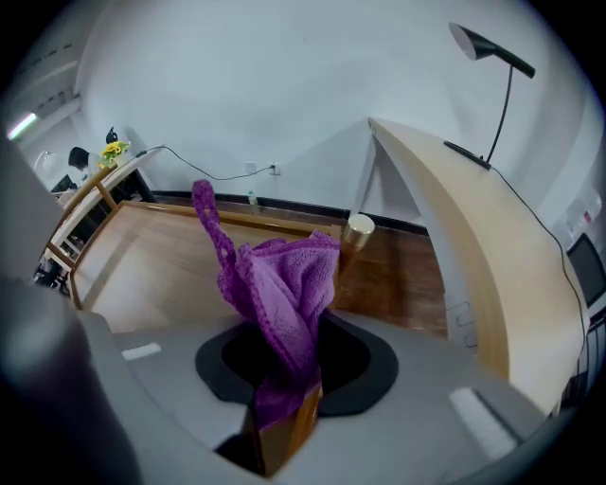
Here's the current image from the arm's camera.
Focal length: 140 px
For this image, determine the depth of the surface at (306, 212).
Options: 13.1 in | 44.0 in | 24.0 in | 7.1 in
44.0 in
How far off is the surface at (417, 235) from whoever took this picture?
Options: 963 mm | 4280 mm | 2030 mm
963 mm
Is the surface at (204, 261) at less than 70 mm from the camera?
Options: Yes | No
No
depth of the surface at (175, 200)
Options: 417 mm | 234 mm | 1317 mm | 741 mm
1317 mm
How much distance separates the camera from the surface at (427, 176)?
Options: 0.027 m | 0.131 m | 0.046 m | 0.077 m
0.131 m
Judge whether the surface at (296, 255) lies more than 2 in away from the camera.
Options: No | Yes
Yes
